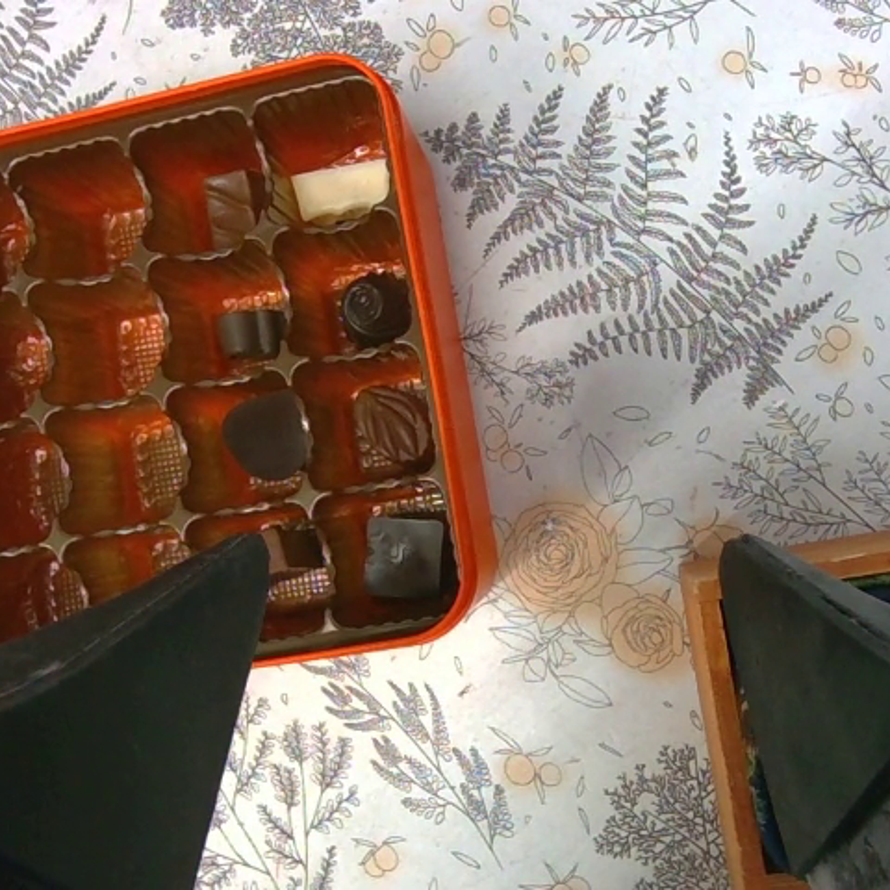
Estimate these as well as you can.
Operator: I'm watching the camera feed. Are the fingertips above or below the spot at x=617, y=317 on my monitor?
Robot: below
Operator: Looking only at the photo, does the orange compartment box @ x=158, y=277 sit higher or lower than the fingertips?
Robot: higher
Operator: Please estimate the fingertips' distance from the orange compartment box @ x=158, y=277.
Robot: 7.0 inches
